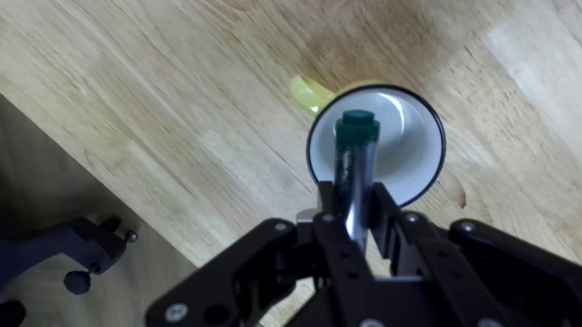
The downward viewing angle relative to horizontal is 69°.
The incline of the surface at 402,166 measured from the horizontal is 85°.
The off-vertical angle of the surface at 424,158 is 11°.
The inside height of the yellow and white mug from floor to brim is 7.6 cm.
